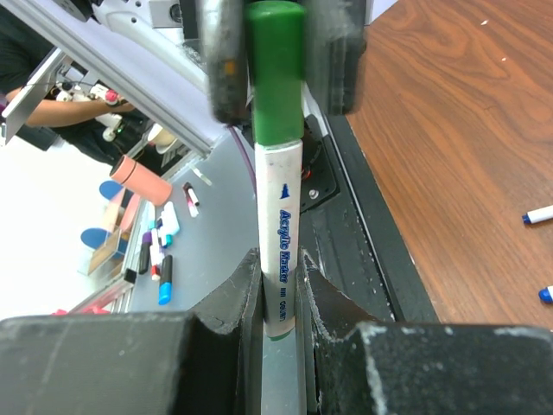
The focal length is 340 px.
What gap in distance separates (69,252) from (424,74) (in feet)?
8.38

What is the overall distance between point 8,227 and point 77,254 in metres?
0.43

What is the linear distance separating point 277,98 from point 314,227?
38.1 centimetres

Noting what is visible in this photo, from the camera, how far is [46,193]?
2.44 m

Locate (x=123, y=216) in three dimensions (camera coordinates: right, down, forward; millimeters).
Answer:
(-1189, 27, 2508)

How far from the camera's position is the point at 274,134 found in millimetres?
85

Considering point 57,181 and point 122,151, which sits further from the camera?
point 57,181

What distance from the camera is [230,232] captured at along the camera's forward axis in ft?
1.90

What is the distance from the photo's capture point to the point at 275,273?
0.380 feet

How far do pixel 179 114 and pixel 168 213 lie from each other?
22.3 centimetres

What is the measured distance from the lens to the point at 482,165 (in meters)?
0.34

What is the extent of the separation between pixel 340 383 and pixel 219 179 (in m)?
0.68

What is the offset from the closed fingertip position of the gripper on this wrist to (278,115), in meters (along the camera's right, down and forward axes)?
(0.000, -0.041, -0.069)

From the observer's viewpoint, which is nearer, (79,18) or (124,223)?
(79,18)

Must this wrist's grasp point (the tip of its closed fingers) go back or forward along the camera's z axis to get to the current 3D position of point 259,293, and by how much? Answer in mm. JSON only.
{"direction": "back", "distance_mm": 48}

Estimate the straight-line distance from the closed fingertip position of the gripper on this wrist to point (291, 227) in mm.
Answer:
46

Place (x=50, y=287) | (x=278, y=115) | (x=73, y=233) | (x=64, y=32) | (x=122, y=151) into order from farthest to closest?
(x=73, y=233), (x=50, y=287), (x=122, y=151), (x=64, y=32), (x=278, y=115)

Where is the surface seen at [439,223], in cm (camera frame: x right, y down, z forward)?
(15.9, 1.1, 34.4)

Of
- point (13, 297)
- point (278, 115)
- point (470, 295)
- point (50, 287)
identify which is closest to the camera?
point (278, 115)

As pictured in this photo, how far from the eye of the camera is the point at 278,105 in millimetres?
79

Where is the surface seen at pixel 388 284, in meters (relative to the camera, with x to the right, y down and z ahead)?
(0.108, 0.073, 0.350)

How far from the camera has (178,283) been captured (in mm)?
603

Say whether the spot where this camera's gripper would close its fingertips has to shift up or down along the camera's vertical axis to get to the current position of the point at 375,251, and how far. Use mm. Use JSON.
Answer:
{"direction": "down", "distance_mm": 25}

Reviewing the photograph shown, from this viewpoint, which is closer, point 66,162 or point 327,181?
point 327,181

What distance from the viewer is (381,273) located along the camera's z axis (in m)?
0.36

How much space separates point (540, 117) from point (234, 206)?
0.45 metres

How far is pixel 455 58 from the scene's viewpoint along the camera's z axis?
0.45 metres
